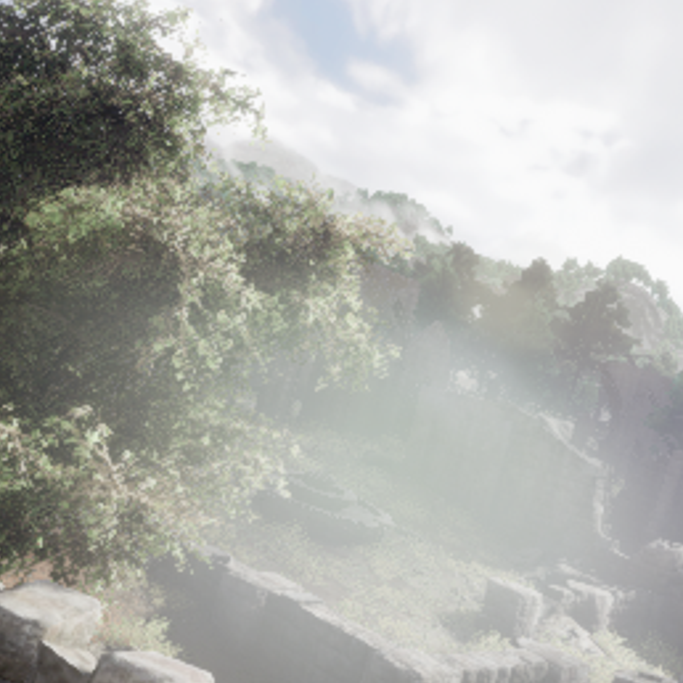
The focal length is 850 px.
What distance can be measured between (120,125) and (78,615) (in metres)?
5.38

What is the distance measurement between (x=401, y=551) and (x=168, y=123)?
22983 mm

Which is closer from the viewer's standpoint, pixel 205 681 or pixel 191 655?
pixel 205 681

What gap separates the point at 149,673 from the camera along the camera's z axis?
6.65m

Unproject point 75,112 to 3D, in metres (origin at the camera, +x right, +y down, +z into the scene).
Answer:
(-2.70, -2.40, 9.56)

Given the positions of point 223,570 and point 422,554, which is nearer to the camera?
point 223,570

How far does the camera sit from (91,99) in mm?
9718

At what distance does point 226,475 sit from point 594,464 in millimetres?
28257

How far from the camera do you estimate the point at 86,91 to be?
925cm

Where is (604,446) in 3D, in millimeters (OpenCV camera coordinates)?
(19842, 7920, 60738)

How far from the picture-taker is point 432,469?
140 feet

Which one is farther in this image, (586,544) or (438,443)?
(438,443)

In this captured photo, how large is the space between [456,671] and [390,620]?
8.20 meters

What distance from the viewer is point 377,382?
5003 centimetres

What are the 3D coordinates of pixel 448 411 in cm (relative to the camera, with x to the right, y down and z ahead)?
(570, 365, 4282)

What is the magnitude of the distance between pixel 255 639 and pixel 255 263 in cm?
1131

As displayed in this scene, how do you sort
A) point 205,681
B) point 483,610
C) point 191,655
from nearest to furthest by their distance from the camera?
point 205,681 < point 191,655 < point 483,610

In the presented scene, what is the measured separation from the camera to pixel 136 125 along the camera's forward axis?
33.7 ft

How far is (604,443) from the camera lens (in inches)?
2391

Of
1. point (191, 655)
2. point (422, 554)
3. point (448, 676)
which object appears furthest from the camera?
point (422, 554)

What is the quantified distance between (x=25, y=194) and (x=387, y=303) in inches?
1539

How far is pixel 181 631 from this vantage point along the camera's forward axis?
19148 mm

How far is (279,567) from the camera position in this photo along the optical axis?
25.1 m
